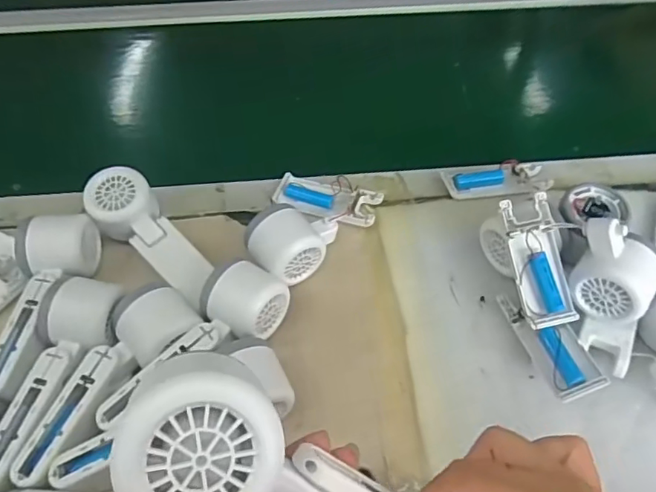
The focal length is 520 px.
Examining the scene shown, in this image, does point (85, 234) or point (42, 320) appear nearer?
point (42, 320)

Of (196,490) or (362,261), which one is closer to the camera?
(196,490)

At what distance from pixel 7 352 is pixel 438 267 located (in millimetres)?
367

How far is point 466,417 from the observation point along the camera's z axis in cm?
40.7

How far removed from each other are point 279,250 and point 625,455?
309 millimetres

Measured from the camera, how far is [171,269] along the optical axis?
0.459m

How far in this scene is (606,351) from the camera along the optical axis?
41.5 centimetres

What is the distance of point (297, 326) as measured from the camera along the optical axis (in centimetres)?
45.3

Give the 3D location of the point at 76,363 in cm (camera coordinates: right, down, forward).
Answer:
(-19.1, 8.9, 39.5)

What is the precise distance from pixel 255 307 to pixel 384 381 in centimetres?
12.1

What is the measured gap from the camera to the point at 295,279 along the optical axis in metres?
0.460

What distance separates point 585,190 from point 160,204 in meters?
0.400

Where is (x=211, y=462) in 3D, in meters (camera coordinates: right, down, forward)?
(-0.040, 0.073, 0.177)

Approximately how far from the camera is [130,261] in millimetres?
491

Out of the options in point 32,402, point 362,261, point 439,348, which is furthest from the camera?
point 362,261

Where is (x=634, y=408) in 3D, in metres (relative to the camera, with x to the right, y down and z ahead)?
(0.236, 0.125, 0.400)

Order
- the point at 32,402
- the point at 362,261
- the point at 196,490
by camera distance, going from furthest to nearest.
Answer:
the point at 362,261 → the point at 32,402 → the point at 196,490

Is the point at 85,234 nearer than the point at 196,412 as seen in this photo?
No

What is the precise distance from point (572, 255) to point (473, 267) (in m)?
0.084

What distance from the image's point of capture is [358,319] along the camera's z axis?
45.7cm

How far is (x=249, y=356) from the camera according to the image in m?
0.385

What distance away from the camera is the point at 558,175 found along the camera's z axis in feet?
1.754

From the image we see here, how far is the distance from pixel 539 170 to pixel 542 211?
12.7cm
